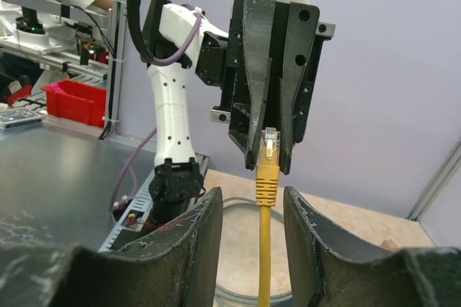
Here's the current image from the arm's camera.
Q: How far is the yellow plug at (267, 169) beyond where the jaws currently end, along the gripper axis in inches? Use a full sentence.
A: The forward distance from the fingertips along the tool axis to the yellow plug at (267, 169) is 0.3 inches.
